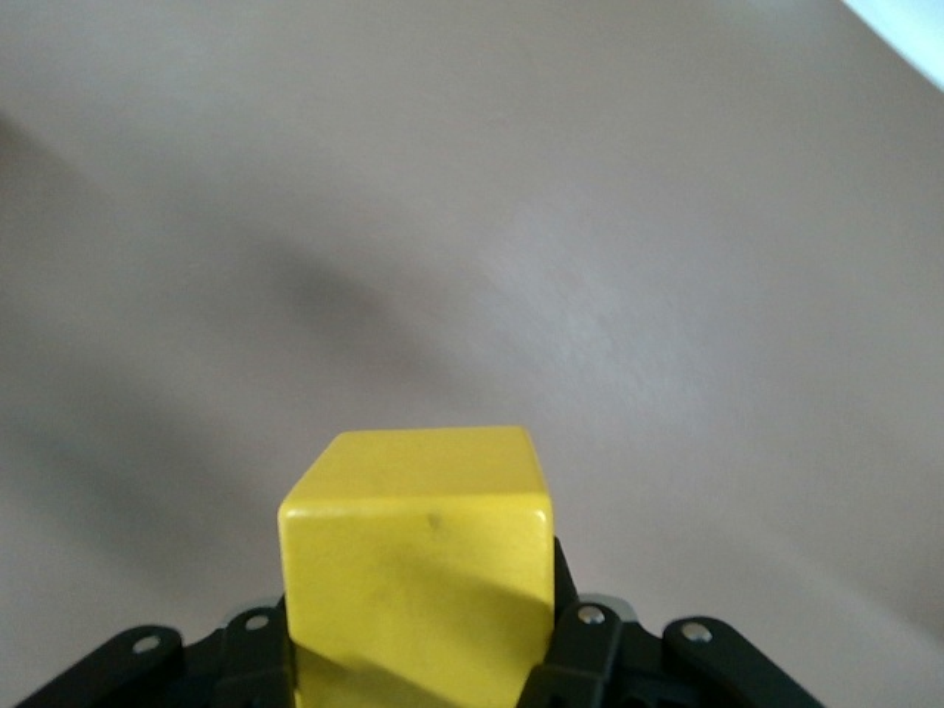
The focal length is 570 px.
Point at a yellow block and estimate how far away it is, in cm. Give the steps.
Position in the image: (418, 531)
Opposite edges: (283, 567), (552, 567)
Size in pixels = 552 - 283 = 269 px
Physical size ≈ 5.3 cm
Distance = focal length · physical size / size in pixels = 570 · 5.3 / 269 = 11.2 cm
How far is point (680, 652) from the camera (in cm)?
10.2
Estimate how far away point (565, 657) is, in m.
0.099
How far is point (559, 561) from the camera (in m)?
0.144
